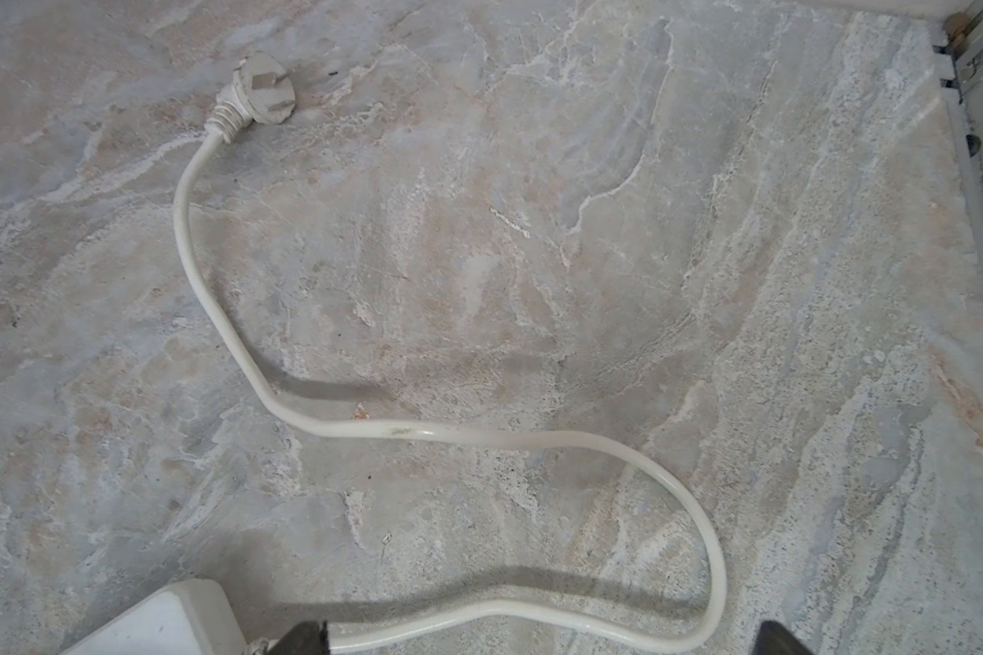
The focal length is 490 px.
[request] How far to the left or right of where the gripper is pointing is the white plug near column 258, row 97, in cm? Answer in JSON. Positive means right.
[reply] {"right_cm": -16.2}
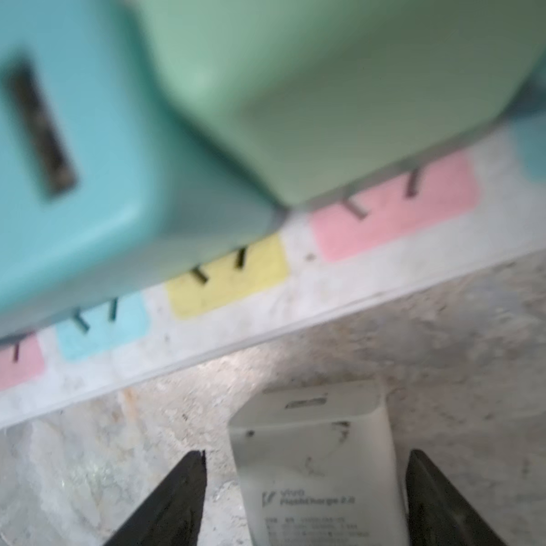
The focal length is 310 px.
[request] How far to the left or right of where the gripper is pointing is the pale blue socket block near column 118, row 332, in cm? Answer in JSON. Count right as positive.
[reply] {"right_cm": -5.1}
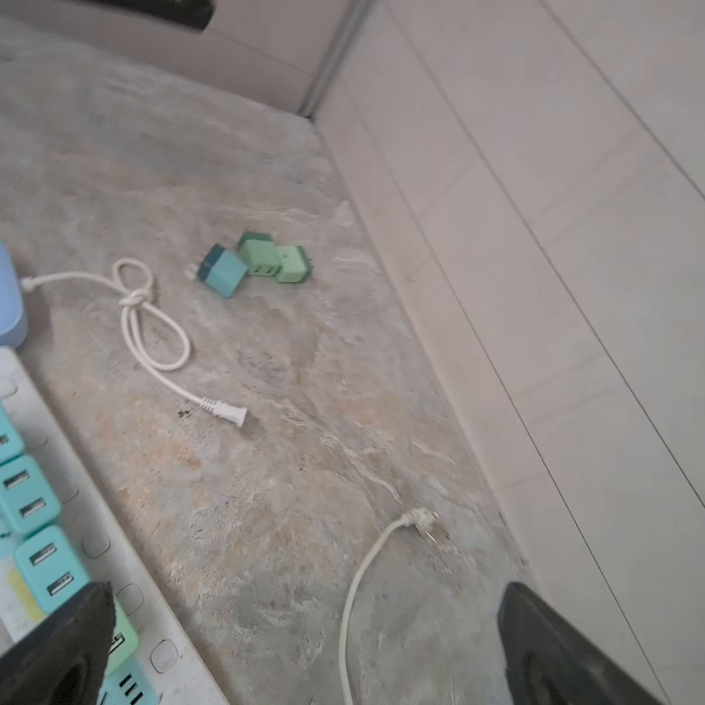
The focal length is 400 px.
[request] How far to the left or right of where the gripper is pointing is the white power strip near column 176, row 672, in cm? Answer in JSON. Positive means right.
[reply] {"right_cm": -8.6}
